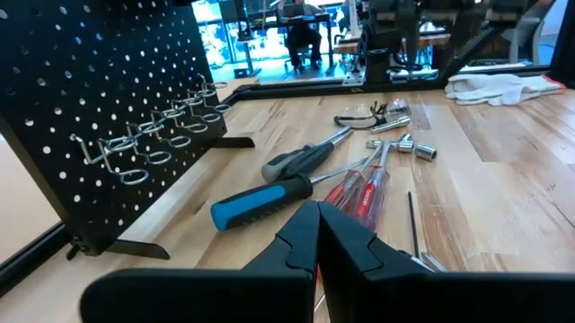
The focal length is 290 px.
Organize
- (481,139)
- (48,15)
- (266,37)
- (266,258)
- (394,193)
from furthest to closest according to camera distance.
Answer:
(266,37) → (481,139) → (394,193) → (48,15) → (266,258)

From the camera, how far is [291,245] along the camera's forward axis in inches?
2.76

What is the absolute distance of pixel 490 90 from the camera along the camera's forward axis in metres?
0.625

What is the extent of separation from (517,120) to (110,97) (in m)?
0.593

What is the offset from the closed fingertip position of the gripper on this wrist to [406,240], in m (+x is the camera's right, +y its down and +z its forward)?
(0.109, 0.059, 0.186)

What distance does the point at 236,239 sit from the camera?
340 millimetres

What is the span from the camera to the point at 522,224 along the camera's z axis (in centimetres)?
28.8

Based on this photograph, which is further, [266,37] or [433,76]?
[266,37]

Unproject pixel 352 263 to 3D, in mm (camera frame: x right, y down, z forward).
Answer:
(13, 21, 62)

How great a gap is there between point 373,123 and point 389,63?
9.18 inches

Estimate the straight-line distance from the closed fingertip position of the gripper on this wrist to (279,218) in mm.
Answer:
254

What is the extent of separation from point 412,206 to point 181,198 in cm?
31.9

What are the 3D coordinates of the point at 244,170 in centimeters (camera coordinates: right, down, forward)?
(-7.3, 0.9, 47.2)

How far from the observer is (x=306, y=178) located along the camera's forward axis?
37.4cm

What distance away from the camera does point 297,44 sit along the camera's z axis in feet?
12.237

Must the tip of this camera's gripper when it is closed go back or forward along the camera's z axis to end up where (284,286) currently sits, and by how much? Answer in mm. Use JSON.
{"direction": "back", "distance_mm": 75}

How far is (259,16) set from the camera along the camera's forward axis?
3.632 metres

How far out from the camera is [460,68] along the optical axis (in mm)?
702

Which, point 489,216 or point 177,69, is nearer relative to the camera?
point 489,216

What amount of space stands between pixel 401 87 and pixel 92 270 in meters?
0.697

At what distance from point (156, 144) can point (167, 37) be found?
0.147 m

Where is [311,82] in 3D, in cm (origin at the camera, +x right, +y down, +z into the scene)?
(5.8, -22.4, 79.9)

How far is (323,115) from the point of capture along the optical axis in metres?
0.619

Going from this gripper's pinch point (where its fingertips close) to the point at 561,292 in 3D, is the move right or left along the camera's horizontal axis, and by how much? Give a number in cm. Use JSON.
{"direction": "right", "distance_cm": 2.3}

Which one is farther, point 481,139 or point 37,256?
point 481,139

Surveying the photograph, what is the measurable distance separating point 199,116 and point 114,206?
18.6 centimetres

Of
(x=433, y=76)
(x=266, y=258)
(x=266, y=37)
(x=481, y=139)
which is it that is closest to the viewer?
(x=266, y=258)
